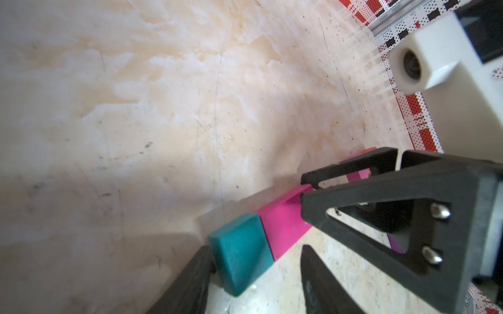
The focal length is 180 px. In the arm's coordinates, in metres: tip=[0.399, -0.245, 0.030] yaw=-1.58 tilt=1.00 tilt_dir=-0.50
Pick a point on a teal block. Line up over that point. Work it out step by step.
Teal block: pixel (239, 252)
Going straight down, the gripper lands at: (249, 254)
Error right in the picture ≈ -0.007 m
Error up in the picture ≈ 0.002 m
Picture right, in the arm's axes = (cos(yaw), sin(yaw)) = (cos(-1.58), sin(-1.58)) = (-0.009, -1.000)
Picture up, in the arm's axes = (-sin(yaw), cos(yaw)) = (1.000, -0.009)
Move = error right × picture right + error up × picture up = -0.007 × (-0.009, -1.000) + 0.002 × (1.000, -0.009) = (0.002, 0.007) m
Goal = tip + move = (0.399, -0.245) + (0.002, 0.007) = (0.401, -0.238) m
Distance to move = √(0.002² + 0.007²) = 0.007 m
Lined up already (within 0.02 m)? 0.007 < 0.02, so yes
